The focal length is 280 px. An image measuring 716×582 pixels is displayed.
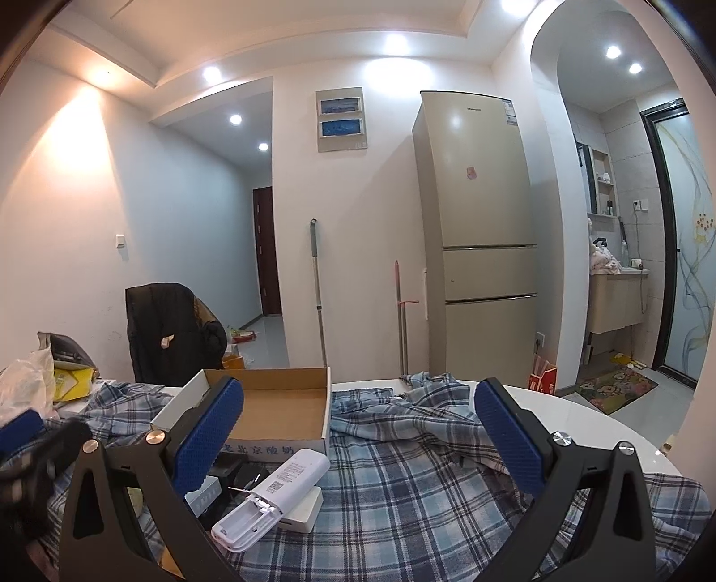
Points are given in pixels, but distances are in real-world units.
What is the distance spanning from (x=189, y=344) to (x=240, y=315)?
2.413 m

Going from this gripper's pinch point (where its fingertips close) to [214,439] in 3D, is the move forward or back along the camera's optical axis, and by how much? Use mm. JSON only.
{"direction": "back", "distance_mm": 52}

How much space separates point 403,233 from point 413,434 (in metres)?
1.488

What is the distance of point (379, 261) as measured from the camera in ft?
5.517

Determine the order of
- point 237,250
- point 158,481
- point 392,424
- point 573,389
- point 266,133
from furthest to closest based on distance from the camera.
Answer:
point 237,250
point 266,133
point 573,389
point 392,424
point 158,481

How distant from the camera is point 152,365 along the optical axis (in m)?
1.248

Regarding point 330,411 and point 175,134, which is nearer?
point 330,411

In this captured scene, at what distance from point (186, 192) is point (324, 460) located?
10.016ft

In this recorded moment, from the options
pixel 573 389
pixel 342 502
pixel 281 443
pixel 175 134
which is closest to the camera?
pixel 342 502

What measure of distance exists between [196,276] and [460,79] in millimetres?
3072

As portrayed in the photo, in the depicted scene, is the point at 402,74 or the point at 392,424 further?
the point at 402,74

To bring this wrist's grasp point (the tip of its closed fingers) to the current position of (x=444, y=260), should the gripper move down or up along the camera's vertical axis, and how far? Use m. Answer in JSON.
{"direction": "up", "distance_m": 0.212}

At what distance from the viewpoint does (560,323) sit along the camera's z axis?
1283mm

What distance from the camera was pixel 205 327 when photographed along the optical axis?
1377 mm

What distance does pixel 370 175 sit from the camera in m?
1.606

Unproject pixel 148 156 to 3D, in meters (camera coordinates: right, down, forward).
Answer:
(-1.845, -1.260, 1.670)

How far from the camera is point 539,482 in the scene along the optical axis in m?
0.052

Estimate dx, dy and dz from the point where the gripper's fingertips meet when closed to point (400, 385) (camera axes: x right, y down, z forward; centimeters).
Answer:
(7.6, 11.7, 34.0)

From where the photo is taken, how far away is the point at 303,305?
5.732 ft

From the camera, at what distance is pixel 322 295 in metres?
1.730

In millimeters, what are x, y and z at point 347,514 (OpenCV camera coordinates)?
(-9, 202, 201)

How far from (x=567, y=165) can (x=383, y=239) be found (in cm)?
127.7

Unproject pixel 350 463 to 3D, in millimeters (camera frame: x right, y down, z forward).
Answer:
(-8, 189, 277)

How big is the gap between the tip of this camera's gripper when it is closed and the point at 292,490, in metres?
0.158

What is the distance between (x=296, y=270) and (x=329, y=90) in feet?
4.234

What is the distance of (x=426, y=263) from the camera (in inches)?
65.55

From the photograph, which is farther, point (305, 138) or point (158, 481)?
point (305, 138)
